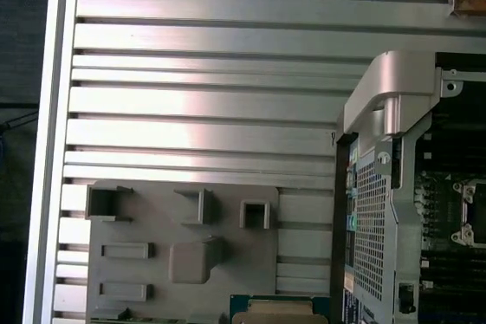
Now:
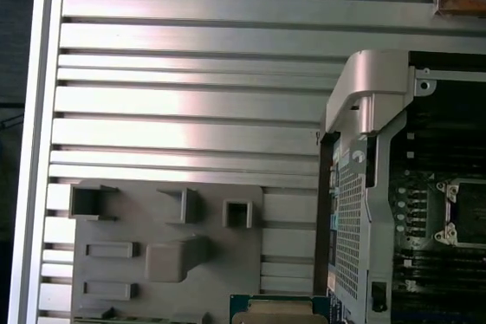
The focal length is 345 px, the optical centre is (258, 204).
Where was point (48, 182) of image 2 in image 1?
[63, 182]
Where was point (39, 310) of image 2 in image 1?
[54, 311]
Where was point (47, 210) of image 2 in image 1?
[61, 210]
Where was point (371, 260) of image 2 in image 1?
[398, 261]
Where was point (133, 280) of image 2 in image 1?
[149, 281]
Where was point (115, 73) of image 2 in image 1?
[130, 73]
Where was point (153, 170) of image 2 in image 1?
[168, 170]
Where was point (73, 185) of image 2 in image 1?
[89, 186]
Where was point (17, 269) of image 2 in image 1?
[32, 270]
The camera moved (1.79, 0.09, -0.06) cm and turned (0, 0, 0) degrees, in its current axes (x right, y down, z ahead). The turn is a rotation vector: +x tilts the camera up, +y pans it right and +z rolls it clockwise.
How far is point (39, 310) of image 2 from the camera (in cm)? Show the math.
Same point in image 1: (54, 311)
Lens distortion: small
Without the rotation = (54, 311) rotated by (0, 0, 0) degrees = (54, 311)
Parallax in x = 54 - 39 = 15 px
Pixels from centre = 54 - 258 = -204 px
Depth = (focal length * move right - pixels from centre * move ahead) / parallax = (345 * 1.79 - (-204) * (-0.06)) / 15 = (617.55 - 12.24) / 15 = 605.31 / 15 = 40.4 cm
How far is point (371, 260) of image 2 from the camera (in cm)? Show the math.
Same point in image 1: (398, 261)
Lens distortion: small
Without the rotation = (398, 261) rotated by (0, 0, 0) degrees = (398, 261)
Parallax in x = 398 - 371 = 27 px
Pixels from centre = 398 - 258 = 140 px
Depth = (focal length * move right - pixels from centre * move ahead) / parallax = (345 * 1.79 - 140 * (-0.06)) / 27 = (617.55 - (-8.4)) / 27 = 625.95 / 27 = 23.2 cm
